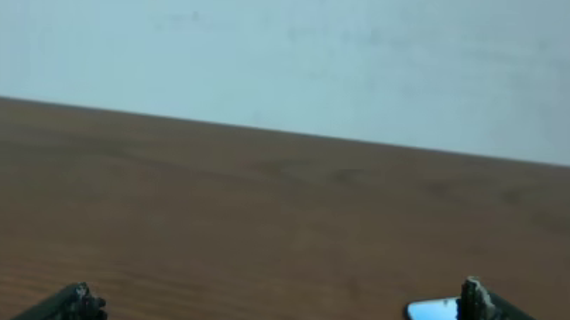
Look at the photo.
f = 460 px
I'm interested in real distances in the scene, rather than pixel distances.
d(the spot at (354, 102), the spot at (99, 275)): 381 mm
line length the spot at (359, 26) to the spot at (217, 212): 287 mm
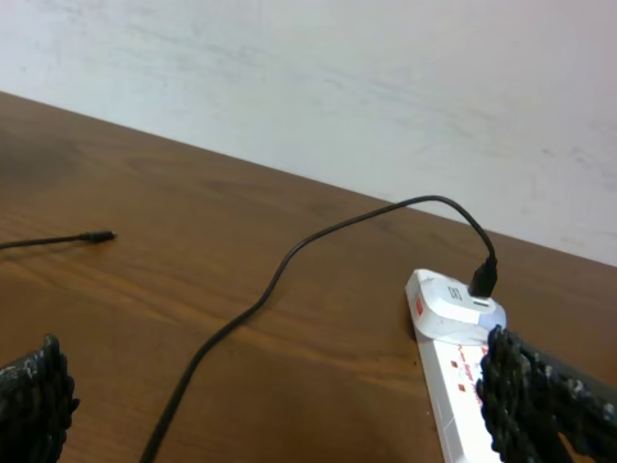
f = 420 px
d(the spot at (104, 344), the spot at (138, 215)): 173 mm
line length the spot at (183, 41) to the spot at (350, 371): 460 mm
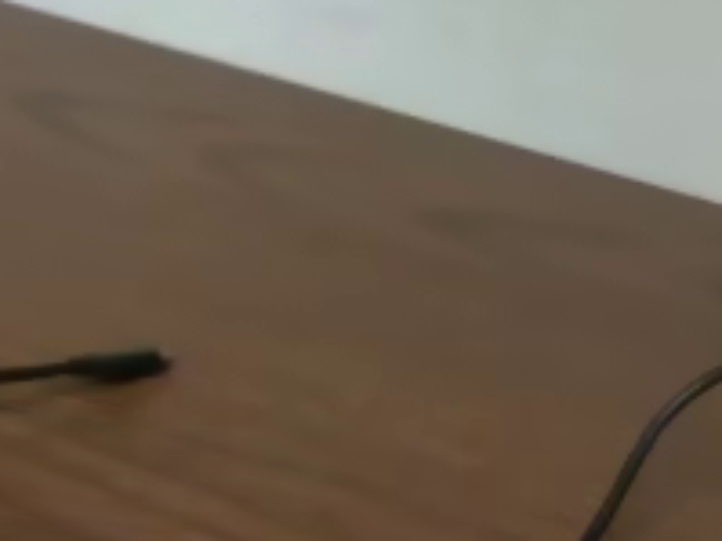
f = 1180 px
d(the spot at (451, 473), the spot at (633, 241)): 202 mm
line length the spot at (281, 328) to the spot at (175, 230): 78 mm
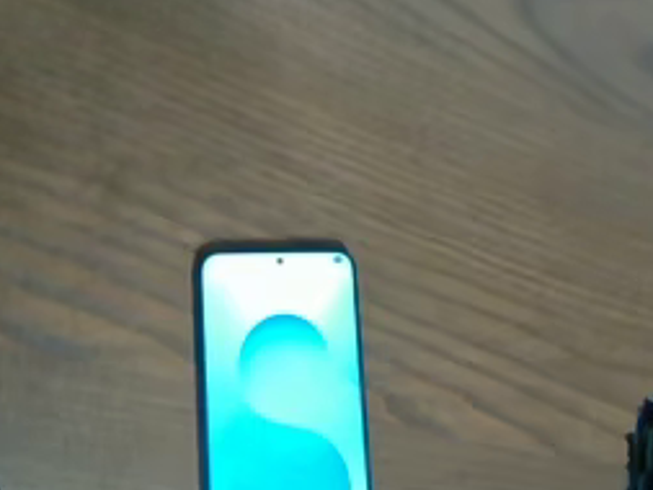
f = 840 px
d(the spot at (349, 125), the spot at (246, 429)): 150 mm
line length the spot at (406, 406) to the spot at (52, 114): 204 mm
